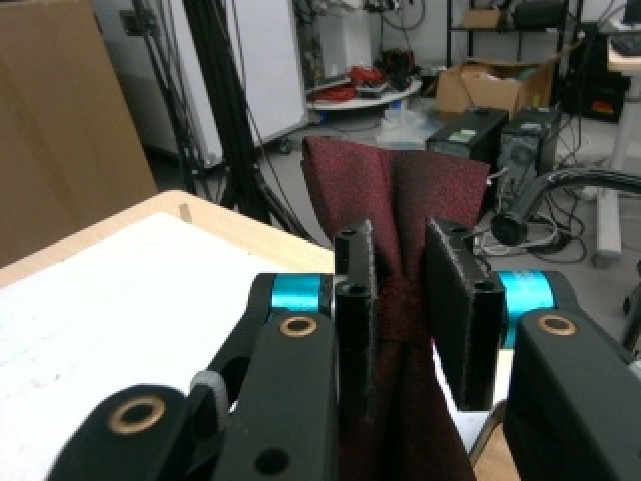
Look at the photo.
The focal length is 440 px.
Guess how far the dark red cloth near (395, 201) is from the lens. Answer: 0.13 m
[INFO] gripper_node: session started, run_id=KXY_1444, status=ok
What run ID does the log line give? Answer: KXY_1444
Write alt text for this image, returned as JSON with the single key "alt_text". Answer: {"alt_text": "Black gripper fingers around a dark red cloth beside a white-topped table, with boxes, computers and cables in the background"}
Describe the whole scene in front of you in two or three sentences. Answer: Two black gripper fingers with bright blue bands are on either side of a dark red cloth, next to a white work surface with a pale wooden edge. Behind it is a cluttered room with cardboard boxes, computer towers, loose cables and a black stand. A large brown panel that looks like cardboard stands on the left.
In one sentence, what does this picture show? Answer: It shows a black gripper with a dark red cloth between its fingers, beside a white-topped table in a cluttered, lab-like room.
